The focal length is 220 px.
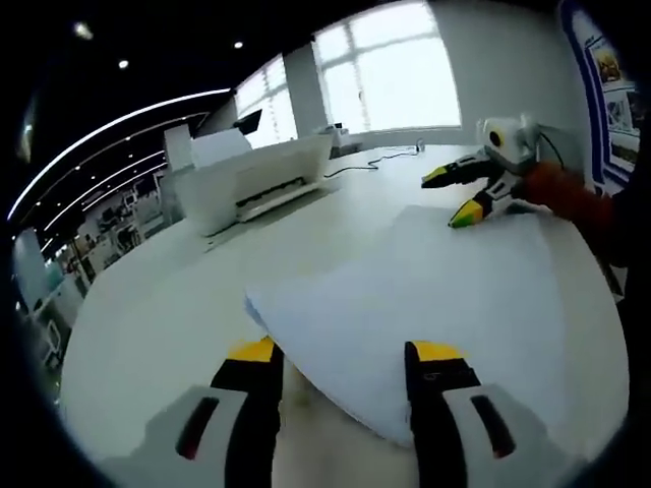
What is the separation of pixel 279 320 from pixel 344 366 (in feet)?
0.23

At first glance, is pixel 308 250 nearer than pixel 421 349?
No

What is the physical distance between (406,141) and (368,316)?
2.50 meters

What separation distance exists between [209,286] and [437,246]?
0.28 m

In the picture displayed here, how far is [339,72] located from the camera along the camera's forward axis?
2170 mm

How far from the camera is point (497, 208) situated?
22.3 cm

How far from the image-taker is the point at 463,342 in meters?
0.11

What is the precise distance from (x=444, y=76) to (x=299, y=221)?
2391mm

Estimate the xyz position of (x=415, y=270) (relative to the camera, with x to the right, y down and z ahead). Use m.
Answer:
(0.067, 0.025, 0.183)

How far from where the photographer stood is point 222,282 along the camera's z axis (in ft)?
0.78

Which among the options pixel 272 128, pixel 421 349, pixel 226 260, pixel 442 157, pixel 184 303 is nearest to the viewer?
pixel 421 349

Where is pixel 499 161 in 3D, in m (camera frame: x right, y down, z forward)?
(0.224, -0.115, 0.223)

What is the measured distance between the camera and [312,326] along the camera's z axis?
0.15 metres

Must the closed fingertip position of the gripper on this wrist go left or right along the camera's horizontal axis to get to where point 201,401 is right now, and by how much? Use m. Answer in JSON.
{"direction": "left", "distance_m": 0.046}

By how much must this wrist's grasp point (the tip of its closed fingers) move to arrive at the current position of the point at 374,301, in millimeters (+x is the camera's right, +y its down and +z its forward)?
(29, -5, 35)

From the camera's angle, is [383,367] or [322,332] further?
[322,332]

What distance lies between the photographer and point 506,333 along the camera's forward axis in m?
0.10

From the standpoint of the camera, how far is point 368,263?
21.5cm

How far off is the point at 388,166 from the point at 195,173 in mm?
657

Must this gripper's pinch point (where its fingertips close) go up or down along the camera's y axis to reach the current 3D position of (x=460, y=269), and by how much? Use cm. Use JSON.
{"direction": "up", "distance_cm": 2.7}

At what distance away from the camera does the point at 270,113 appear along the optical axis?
3138mm

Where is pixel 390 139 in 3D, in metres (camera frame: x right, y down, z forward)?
(0.591, -1.231, 2.303)

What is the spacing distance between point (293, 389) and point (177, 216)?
127.3 centimetres

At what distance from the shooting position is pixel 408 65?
1.69 meters

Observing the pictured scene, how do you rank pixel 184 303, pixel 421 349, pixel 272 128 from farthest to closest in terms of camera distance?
pixel 272 128
pixel 184 303
pixel 421 349

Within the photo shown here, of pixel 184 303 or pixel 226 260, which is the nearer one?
pixel 184 303

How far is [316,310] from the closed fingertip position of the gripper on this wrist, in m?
0.04
